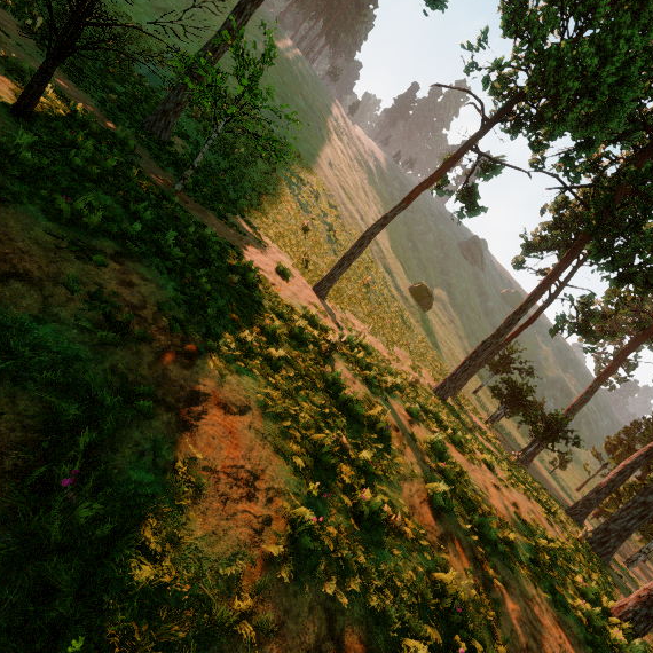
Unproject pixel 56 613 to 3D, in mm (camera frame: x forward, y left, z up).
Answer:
(2522, 1919, -2037)

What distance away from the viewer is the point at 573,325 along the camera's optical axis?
81.7 ft

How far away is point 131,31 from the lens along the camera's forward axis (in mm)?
27144

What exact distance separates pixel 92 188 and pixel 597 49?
1858 centimetres

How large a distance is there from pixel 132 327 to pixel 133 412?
55.4 inches

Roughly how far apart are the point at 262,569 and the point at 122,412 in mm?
2282

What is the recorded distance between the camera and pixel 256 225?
19.8 meters

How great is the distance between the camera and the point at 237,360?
6223 millimetres

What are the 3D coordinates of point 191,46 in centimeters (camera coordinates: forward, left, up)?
(3362, 1236, 2562)

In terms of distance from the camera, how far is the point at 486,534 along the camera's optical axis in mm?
7762

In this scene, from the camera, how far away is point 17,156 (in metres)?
5.49

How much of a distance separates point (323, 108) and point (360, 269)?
4995 centimetres

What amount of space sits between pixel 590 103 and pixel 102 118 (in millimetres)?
17547

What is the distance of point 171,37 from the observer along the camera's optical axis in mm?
32051

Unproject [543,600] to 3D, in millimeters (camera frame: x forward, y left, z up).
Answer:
(7544, -4437, -5622)

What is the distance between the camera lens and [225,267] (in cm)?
925

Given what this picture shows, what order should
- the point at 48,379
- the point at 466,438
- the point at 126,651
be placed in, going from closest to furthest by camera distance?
the point at 126,651, the point at 48,379, the point at 466,438

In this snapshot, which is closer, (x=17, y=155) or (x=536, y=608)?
(x=17, y=155)

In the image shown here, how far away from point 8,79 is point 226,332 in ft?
25.3

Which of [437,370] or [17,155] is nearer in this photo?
[17,155]

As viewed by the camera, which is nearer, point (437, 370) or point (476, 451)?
point (476, 451)

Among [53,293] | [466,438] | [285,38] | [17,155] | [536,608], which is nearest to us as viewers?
[53,293]

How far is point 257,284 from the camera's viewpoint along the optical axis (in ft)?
33.5
